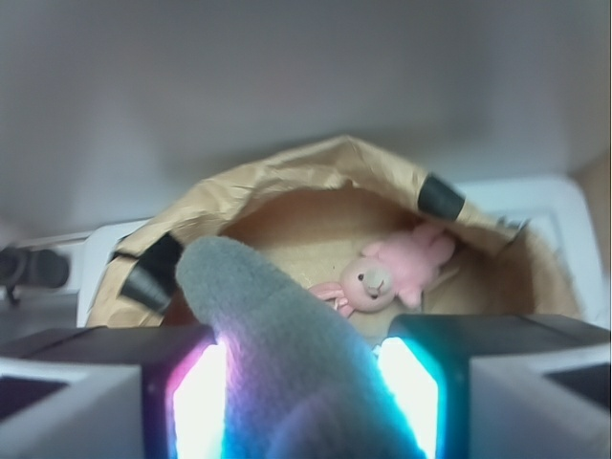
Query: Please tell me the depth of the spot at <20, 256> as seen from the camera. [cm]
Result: The camera is separated from the spot at <20, 256> by 23.2 cm.
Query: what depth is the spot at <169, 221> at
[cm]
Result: The estimated depth of the spot at <169, 221> from the camera is 15.4 cm.
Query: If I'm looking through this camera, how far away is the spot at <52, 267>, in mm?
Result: In camera coordinates, the spot at <52, 267> has a depth of 252 mm.
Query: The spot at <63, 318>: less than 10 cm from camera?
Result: No
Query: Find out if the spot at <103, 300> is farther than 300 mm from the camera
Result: No
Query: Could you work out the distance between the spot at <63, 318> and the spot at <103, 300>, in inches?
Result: The actual distance between the spot at <63, 318> and the spot at <103, 300> is close to 6.3 in.
